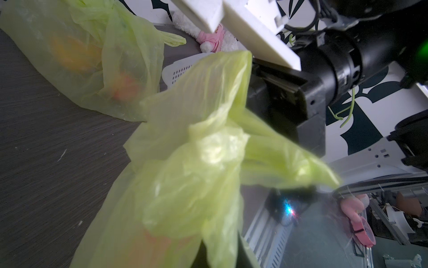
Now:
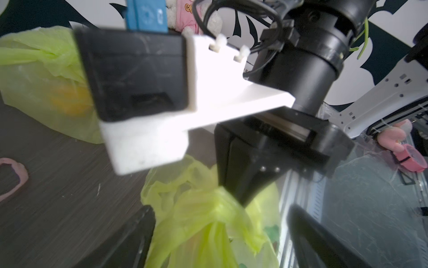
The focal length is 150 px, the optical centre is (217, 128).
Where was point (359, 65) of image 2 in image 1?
[339, 133]
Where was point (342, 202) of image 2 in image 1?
[301, 255]
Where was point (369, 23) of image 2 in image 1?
[354, 102]
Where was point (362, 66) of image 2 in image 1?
[341, 135]
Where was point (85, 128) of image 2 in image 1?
[76, 86]
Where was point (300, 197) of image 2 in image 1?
[266, 237]
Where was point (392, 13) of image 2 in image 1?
[373, 102]
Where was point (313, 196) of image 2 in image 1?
[277, 239]
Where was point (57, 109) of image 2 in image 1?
[56, 55]
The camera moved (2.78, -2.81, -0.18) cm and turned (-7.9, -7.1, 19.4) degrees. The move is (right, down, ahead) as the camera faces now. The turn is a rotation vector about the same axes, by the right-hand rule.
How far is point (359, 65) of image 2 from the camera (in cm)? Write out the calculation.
Same point in image 1: (339, 133)
Lens distortion: small
Corrected for the turn = (339, 133) rotated by (7.9, 7.1, -19.4) degrees = (367, 61)
Shift in x = 367 - 359 = 8 px, too small to triangulate
Depth by eye ≈ 56.2 cm
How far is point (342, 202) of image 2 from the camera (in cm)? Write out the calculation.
Same point in image 1: (301, 255)
Lens distortion: small, but non-square pixels can throw off triangulation
Depth by eye ≈ 46.8 cm
